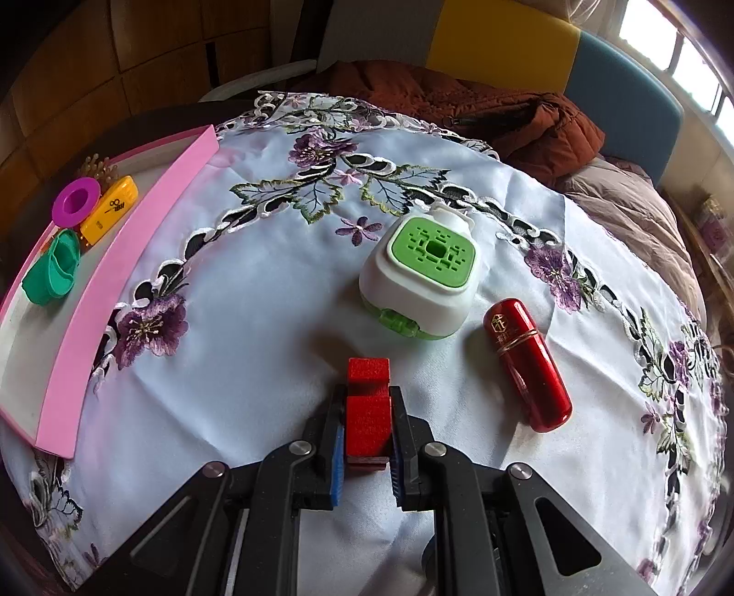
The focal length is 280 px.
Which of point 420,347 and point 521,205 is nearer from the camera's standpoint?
point 420,347

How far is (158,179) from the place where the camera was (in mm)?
149

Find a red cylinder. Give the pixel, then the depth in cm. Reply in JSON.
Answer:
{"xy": [528, 362], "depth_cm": 12.3}

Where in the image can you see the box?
(92, 298)

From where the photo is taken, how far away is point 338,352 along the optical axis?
0.444 ft

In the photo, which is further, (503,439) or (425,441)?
(503,439)

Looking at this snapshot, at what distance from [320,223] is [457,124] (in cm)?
42.0

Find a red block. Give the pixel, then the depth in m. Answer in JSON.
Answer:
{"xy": [367, 404], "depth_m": 0.102}

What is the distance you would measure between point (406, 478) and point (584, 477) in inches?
5.29

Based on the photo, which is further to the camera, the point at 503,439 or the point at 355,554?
the point at 503,439

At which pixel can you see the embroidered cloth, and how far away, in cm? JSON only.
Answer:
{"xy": [253, 298], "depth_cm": 14.3}

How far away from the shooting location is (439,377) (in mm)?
134

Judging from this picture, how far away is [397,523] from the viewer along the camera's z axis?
99 mm

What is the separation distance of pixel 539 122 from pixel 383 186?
39.8cm

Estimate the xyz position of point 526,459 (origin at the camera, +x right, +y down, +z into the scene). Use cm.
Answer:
(8.4, 7.2, 11.7)

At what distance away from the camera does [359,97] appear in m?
0.425

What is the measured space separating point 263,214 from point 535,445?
218mm

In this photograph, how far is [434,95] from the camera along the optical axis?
17.54 inches

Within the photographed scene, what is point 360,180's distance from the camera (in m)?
0.202

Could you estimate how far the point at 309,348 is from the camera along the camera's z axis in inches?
5.30

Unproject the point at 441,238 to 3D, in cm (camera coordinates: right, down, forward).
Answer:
(3.5, -3.8, 12.4)
